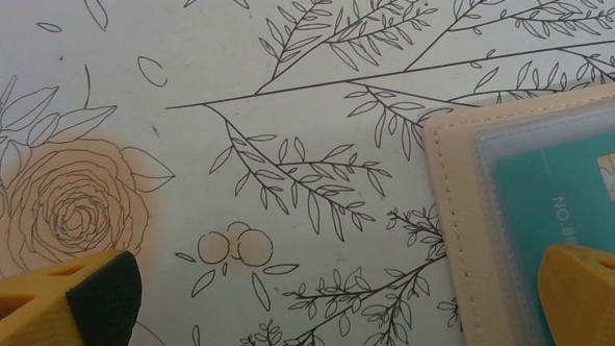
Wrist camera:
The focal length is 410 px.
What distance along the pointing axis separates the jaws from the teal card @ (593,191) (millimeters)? approx. 14 mm
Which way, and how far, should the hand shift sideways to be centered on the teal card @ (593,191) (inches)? right by 2.5 in
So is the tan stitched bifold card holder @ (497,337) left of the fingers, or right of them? right
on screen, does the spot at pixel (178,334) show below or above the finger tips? below
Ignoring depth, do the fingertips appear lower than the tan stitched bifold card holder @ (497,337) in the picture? no
